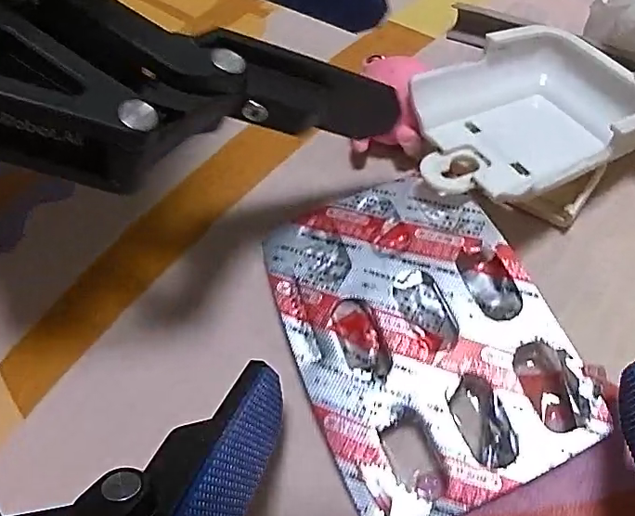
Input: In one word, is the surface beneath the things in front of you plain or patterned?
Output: Patterned
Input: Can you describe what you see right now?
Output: I see a torn-open red-and-silver blister pack lying on a patterned surface, with a white plastic tray-like part and a small pink object behind it, and black gripper parts at the edges.
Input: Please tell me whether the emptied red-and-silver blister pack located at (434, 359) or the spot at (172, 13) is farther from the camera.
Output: The spot at (172, 13)
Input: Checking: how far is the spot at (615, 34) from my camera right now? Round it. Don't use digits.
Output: Fifteen centimetres
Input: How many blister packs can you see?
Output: I can see one blister pack.
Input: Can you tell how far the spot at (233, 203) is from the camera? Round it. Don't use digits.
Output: Eighteen centimetres
